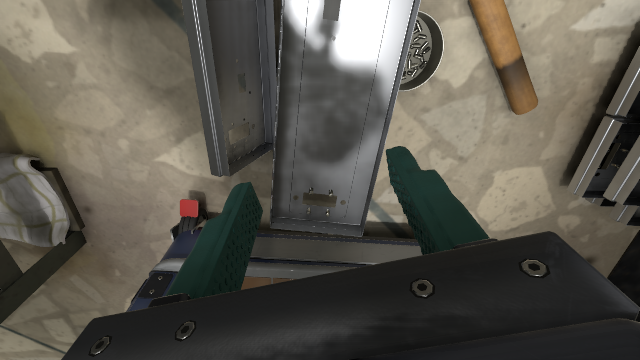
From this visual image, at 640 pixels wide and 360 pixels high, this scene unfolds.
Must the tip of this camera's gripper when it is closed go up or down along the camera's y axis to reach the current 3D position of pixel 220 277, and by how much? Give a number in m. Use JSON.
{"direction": "down", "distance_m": 0.033}

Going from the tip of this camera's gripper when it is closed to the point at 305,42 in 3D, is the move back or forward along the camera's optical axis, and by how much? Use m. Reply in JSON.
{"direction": "forward", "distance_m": 0.166}

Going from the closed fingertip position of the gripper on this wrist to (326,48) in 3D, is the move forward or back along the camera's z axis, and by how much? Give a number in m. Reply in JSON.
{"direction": "forward", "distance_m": 0.169}

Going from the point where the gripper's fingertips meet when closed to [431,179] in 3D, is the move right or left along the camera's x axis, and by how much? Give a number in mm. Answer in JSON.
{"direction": "right", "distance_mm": 42}

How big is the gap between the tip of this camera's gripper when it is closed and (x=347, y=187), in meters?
0.258

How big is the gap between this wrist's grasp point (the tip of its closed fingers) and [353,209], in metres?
0.282

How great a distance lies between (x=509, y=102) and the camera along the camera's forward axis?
1.518 ft

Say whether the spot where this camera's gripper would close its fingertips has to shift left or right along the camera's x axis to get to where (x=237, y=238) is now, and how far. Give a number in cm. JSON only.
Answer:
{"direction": "left", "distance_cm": 3.5}

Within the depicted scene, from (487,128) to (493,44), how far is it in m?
0.141

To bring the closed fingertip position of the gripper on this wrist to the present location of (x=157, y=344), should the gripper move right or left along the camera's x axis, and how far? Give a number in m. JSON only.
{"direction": "left", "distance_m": 0.035}

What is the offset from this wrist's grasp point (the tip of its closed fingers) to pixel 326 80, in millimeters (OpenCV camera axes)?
(7, -118, 186)

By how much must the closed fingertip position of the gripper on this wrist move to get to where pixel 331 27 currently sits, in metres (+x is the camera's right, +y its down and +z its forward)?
(0.012, -0.166, 0.159)

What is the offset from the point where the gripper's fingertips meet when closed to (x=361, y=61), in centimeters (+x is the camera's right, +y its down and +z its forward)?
(4.7, -13.6, 17.6)

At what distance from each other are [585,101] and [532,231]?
0.271m

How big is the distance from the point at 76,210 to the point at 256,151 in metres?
0.403

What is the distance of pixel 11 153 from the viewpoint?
0.513 metres

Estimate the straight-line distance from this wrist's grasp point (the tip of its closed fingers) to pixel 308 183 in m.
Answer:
0.252

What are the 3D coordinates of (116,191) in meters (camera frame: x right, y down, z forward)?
(-0.390, 0.022, 0.552)

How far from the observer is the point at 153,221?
1.924ft

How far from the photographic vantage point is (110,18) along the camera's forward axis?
41.4 cm
